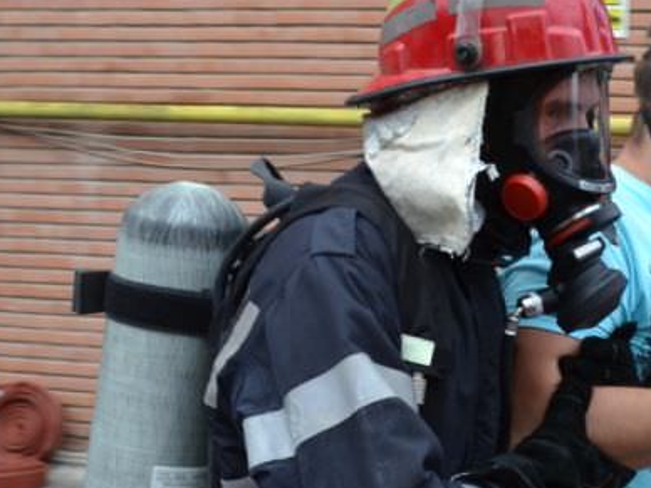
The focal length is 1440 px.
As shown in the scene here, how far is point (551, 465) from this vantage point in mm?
2105

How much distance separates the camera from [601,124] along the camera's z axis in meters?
2.18

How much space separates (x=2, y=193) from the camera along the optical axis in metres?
7.24

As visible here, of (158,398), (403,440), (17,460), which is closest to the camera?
(403,440)

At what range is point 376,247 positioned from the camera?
6.57 ft

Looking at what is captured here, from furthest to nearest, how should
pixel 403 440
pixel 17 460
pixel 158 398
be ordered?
pixel 17 460, pixel 158 398, pixel 403 440

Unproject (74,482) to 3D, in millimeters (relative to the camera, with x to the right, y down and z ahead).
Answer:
(-1233, 1171, 7040)

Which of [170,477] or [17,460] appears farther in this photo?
[17,460]

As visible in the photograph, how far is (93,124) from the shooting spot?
7.12 m

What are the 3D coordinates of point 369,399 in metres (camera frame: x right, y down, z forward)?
(0.06, 0.20, 1.86)

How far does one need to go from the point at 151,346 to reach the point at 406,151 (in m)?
0.50

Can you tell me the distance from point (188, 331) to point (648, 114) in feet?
3.51

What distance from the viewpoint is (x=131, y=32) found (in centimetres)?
706

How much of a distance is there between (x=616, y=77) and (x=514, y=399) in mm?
4355

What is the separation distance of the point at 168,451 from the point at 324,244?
1.51 feet

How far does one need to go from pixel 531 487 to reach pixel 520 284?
510 millimetres

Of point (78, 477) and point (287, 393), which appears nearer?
point (287, 393)

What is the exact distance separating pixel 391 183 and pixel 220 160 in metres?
4.94

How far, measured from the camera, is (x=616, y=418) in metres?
2.19

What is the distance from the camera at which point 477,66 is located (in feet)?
6.75

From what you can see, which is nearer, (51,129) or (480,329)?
(480,329)

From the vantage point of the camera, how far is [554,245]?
2148 mm

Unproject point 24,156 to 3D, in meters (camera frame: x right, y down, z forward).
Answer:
(-1.52, -0.44, 7.22)
